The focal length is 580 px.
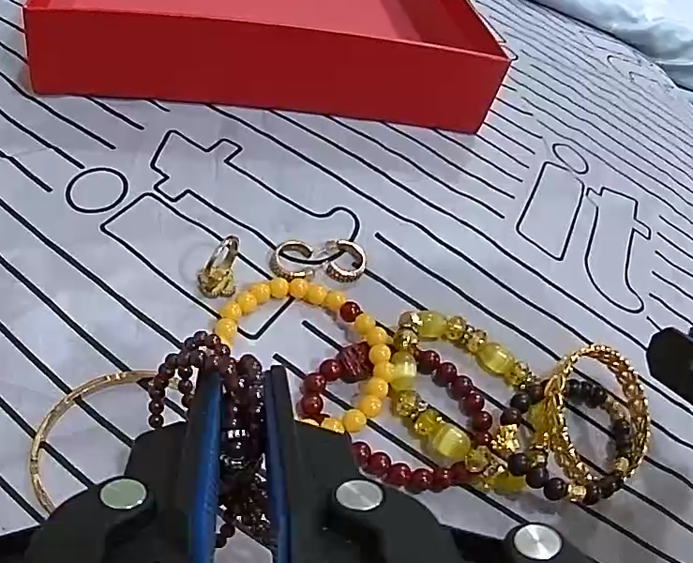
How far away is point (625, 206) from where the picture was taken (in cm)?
31.8

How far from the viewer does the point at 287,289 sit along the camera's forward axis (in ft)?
0.703

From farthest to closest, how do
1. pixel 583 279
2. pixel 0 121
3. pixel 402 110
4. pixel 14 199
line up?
pixel 402 110 > pixel 583 279 > pixel 0 121 > pixel 14 199

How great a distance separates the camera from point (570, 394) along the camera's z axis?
0.728ft

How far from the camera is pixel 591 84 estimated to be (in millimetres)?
412

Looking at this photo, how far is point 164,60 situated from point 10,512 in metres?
0.203

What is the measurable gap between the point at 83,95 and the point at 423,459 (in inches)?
8.84

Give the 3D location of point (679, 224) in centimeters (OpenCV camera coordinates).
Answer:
(21.6, -3.1, 32.6)

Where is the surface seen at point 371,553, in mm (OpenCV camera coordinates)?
(5, 36, 71)

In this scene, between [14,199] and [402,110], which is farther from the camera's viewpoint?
[402,110]

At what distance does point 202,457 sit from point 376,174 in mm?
204

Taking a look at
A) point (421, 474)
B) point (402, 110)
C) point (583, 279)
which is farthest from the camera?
point (402, 110)

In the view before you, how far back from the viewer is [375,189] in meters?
0.264

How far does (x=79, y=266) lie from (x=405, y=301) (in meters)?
0.126

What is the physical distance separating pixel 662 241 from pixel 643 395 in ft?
0.429

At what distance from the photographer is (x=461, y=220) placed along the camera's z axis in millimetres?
267

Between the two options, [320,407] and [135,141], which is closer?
[320,407]

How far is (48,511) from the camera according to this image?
0.143m

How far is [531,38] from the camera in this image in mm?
432

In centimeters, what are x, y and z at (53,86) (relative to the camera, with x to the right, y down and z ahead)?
(-13.9, -9.4, 24.1)

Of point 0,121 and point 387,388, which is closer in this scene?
point 387,388

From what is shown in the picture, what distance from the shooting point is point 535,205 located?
290 mm

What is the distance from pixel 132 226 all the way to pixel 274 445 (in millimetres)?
147
